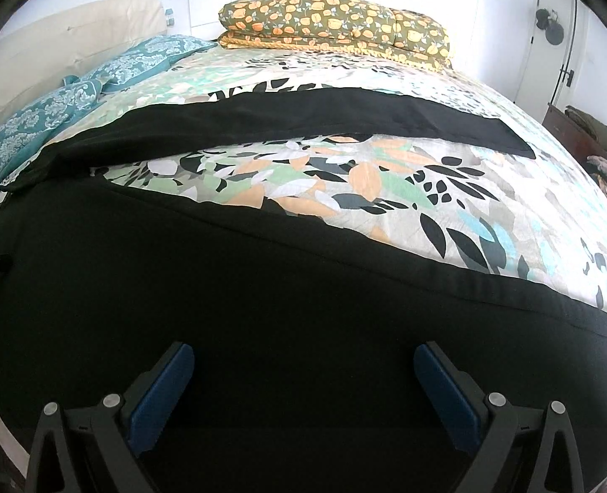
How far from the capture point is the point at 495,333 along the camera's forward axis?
99 mm

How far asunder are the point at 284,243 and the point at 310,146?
140 millimetres

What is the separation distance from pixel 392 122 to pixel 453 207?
166 millimetres

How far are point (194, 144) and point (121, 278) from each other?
171 millimetres

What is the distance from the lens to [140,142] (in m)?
0.23

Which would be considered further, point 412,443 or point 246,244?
point 246,244

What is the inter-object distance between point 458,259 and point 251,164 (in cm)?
17.5

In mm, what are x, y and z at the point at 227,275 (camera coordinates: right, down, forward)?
(-37, 14, 122)

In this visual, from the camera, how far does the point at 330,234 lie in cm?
14.0

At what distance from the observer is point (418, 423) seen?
0.257 feet

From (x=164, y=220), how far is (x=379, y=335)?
136 mm

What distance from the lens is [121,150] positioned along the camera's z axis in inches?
8.67

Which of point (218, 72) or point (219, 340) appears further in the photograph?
point (218, 72)

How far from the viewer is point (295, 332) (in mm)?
106

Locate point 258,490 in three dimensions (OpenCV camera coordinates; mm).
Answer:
(-16, 85, 59)

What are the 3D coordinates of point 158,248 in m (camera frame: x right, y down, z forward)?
(-0.082, 0.000, 0.131)

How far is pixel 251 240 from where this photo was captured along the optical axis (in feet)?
0.44

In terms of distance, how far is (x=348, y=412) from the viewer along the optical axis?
0.273 feet

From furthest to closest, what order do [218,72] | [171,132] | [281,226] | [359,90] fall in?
[218,72], [359,90], [171,132], [281,226]

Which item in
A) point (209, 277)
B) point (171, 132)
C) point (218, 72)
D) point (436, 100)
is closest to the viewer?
point (209, 277)

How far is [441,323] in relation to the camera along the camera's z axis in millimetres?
106

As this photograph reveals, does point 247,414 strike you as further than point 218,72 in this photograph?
No
